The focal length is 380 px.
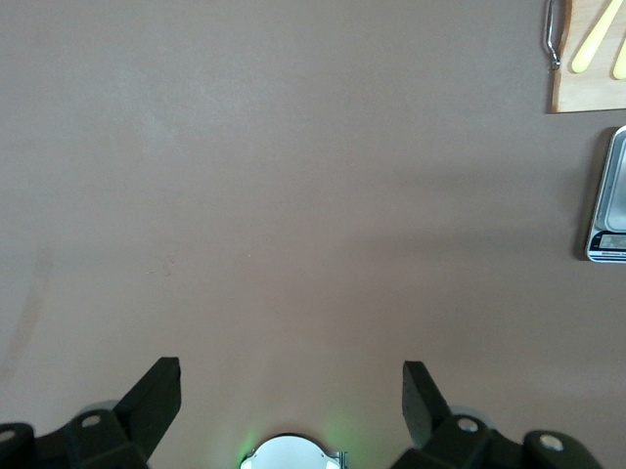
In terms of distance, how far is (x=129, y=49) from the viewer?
0.532 m

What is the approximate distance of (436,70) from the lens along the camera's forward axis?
0.531 m

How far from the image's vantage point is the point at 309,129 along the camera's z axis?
0.557m

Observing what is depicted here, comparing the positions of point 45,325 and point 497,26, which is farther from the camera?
point 45,325

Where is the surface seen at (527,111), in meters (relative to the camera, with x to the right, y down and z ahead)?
(0.305, -0.183, 0.543)

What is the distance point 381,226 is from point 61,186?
50.7 cm

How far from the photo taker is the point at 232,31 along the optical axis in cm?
52.3

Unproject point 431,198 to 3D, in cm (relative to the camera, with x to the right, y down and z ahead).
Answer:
(17.7, -6.1, 58.1)

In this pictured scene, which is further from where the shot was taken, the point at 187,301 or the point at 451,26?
the point at 187,301

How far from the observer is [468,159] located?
1.848 feet

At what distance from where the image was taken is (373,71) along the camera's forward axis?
533 millimetres

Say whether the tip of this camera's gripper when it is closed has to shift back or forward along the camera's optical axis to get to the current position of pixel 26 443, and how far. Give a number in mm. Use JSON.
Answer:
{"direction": "back", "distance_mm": 67}

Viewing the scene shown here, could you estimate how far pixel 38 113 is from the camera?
56.0cm

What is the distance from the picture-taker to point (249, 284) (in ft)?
2.057

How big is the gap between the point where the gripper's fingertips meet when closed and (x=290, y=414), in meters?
0.595

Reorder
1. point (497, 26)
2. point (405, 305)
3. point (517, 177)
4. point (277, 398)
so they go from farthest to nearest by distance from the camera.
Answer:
point (277, 398) > point (405, 305) > point (517, 177) > point (497, 26)

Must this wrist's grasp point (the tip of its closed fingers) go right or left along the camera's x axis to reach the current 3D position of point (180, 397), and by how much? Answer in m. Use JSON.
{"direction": "left", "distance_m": 0.045}

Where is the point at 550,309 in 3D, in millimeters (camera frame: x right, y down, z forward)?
(390, 117, 626)

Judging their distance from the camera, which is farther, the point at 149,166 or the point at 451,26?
the point at 149,166

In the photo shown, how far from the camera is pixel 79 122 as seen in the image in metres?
0.562

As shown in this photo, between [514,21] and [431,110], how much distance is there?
0.512 feet

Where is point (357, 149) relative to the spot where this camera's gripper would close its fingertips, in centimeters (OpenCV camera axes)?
(7.2, -19.6, 39.9)

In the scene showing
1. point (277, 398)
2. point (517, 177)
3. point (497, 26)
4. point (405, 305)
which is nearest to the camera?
point (497, 26)

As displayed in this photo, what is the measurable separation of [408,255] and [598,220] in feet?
0.925

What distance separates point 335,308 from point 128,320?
1.176ft

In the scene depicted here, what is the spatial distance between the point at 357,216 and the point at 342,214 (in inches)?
0.91

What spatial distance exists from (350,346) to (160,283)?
338 millimetres
